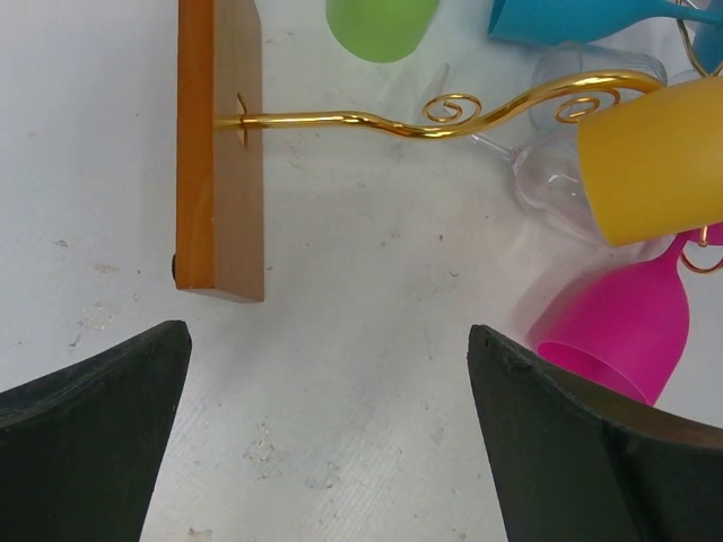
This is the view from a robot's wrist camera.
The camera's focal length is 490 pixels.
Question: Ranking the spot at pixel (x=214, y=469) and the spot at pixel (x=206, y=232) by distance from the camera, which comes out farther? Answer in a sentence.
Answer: It would be the spot at pixel (x=214, y=469).

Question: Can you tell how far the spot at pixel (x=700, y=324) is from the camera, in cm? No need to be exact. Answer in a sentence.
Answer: I'd say 42 cm.

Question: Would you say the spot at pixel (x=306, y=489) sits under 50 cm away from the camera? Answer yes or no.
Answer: yes

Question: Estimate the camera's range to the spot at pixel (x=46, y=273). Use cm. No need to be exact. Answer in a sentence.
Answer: Its depth is about 31 cm.

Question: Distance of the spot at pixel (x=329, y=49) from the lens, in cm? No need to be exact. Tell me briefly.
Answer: Depth: 38 cm.

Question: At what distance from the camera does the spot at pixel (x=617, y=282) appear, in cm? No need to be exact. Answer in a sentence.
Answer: It's 35 cm away.

